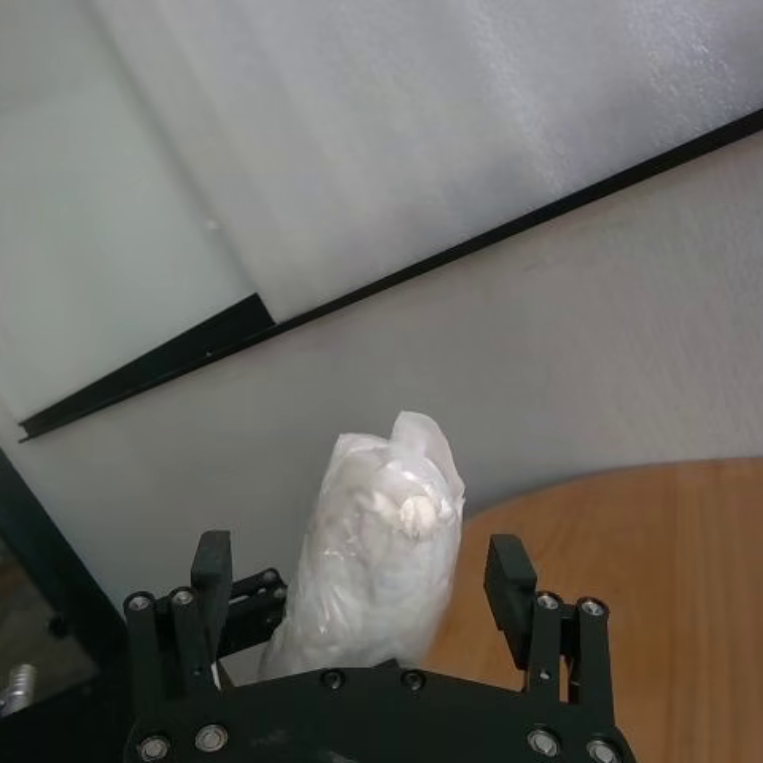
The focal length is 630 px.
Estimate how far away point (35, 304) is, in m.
1.253
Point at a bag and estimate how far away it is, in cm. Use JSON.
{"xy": [375, 549], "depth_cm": 17.2}
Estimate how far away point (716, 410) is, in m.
0.487
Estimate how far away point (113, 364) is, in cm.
116.0
